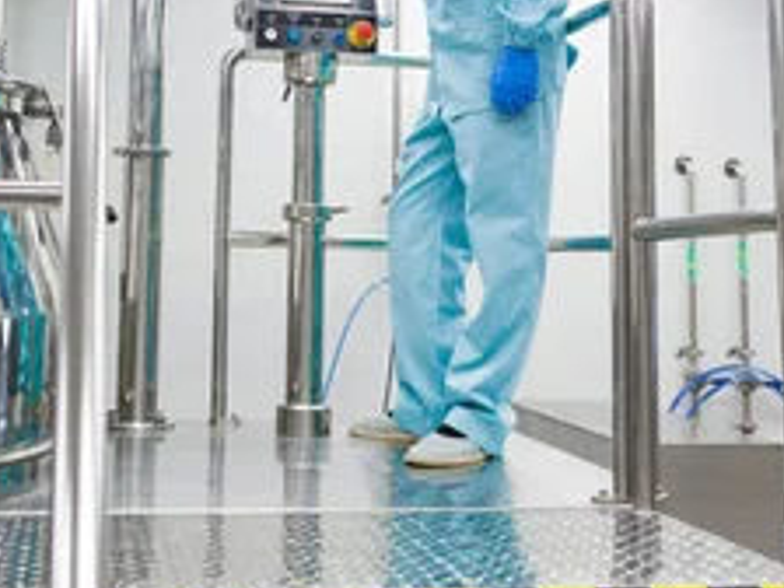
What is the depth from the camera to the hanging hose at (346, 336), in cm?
340.2
